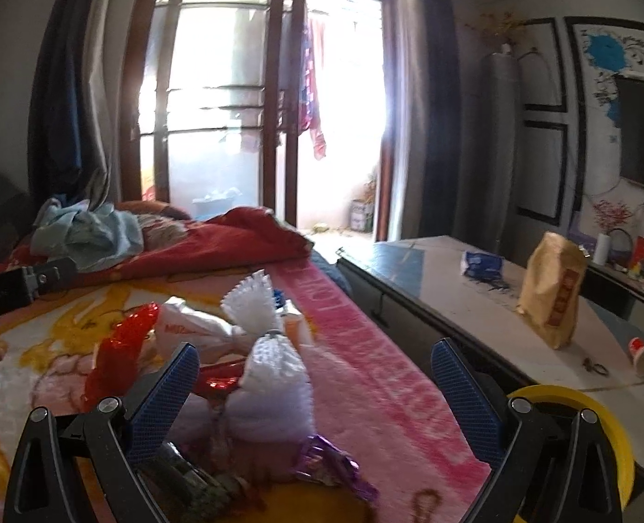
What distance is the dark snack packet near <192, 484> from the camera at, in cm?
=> 12.5
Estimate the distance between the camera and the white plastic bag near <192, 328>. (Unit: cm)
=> 25.6
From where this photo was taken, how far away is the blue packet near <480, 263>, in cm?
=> 91.9
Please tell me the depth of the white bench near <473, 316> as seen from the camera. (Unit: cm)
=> 67.0
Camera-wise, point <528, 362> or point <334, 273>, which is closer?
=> point <528, 362>
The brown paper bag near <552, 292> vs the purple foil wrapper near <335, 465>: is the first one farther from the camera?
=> yes
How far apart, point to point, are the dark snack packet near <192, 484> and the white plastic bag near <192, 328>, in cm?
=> 15.8
